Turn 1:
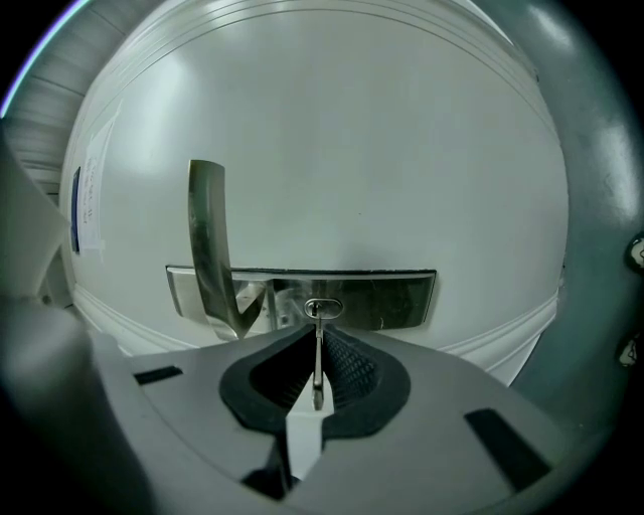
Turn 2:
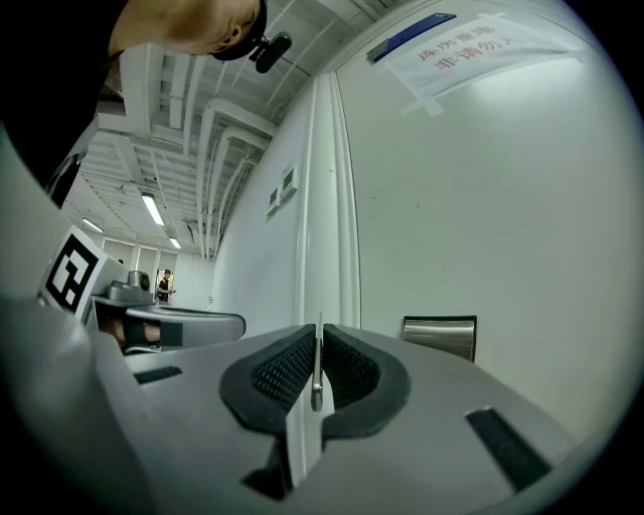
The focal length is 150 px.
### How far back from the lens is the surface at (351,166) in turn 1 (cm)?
The surface at (351,166) in turn 1 sits 13.0 centimetres from the camera.

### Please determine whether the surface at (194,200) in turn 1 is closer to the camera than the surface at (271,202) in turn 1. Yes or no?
yes

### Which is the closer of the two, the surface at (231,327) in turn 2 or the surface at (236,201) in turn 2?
Of the surface at (231,327) in turn 2 and the surface at (236,201) in turn 2, the shallower in depth is the surface at (231,327) in turn 2.

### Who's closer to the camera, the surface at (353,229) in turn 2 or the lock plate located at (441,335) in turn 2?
Between the lock plate located at (441,335) in turn 2 and the surface at (353,229) in turn 2, the nearer to the camera turns out to be the lock plate located at (441,335) in turn 2.

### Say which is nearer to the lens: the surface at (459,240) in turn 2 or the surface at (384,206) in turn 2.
Of the surface at (459,240) in turn 2 and the surface at (384,206) in turn 2, the one in front from the camera's view is the surface at (459,240) in turn 2.

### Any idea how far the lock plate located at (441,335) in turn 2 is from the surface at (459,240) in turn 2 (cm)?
Taking depth into account, the lock plate located at (441,335) in turn 2 and the surface at (459,240) in turn 2 are 8.7 centimetres apart.

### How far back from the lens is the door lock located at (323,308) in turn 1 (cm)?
The door lock located at (323,308) in turn 1 appears at a camera distance of 14.4 centimetres.

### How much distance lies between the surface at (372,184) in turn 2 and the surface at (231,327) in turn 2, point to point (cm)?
Taking depth into account, the surface at (372,184) in turn 2 and the surface at (231,327) in turn 2 are 24.2 centimetres apart.

